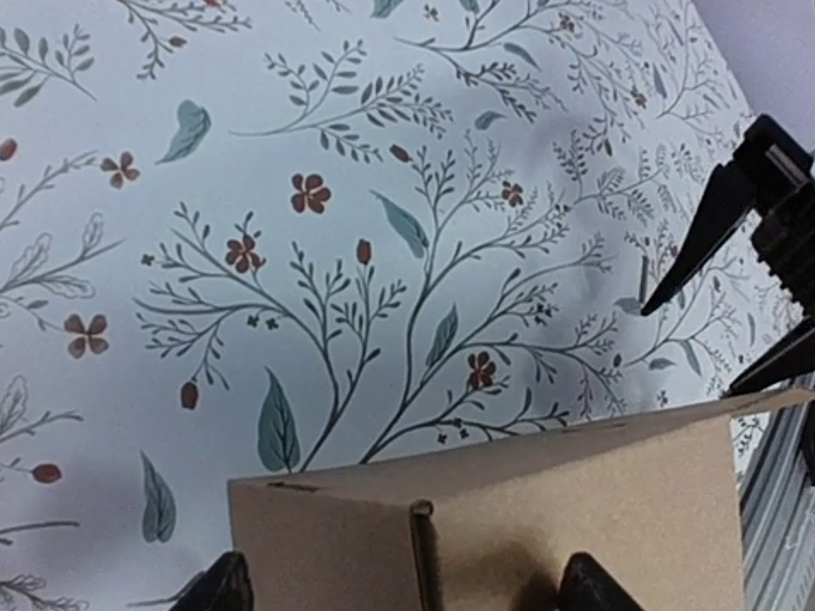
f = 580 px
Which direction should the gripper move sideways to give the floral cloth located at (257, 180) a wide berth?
Right
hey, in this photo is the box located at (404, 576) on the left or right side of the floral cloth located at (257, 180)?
Right
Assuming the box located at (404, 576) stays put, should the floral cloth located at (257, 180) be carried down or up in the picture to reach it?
Down
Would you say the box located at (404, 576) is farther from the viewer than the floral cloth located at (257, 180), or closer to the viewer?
Closer
